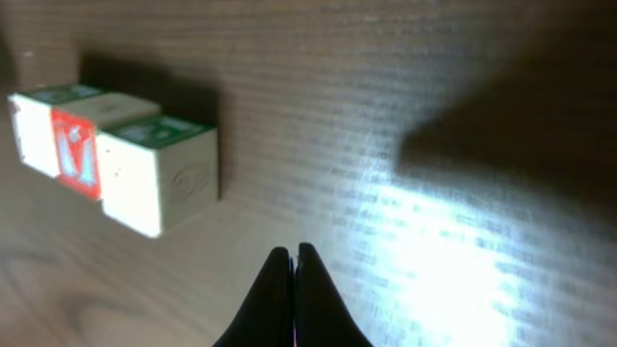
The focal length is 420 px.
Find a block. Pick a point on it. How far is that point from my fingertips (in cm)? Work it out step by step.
Where the fingertips would meet: at (284, 280), depth ≈ 9.5 cm
Block: at (157, 149), depth ≈ 12.7 cm
Ahead = object depth - fingertip depth = 12.7 - 9.5 = 3.2 cm
Right of the fingertips ≈ -3.9 cm
Down from the fingertips ≈ -2.8 cm
Distance = √(ahead² + right² + down²) = √(3.2² + (-3.9)² + (-2.8)²) = 5.8 cm
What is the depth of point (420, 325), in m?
0.121
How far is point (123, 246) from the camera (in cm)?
20.7
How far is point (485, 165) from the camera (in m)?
0.100
